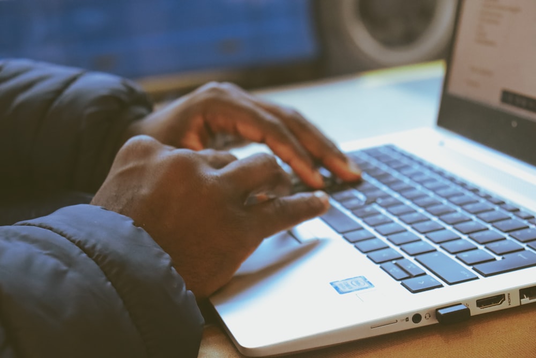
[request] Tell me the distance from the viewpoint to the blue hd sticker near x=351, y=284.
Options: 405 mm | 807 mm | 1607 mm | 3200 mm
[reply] 405 mm
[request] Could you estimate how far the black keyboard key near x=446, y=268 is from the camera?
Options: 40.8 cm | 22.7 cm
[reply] 40.8 cm
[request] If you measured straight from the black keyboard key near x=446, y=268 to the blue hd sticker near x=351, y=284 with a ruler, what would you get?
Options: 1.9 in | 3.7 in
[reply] 1.9 in
